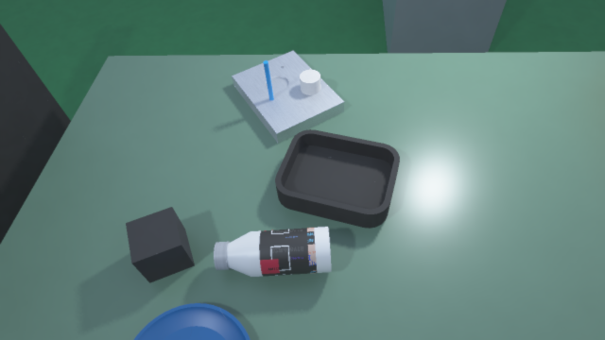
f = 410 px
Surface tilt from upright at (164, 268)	0°
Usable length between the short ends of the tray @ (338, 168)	12.5 cm
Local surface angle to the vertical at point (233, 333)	65°
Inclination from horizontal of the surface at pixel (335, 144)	89°
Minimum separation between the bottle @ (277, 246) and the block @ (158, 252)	3.1 cm
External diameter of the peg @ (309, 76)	3.0 cm
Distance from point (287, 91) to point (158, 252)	30.1 cm
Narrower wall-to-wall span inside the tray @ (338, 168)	9.4 cm
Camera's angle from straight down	38°
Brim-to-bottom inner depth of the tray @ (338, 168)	2.4 cm
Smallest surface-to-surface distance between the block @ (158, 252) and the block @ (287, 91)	17.1 cm
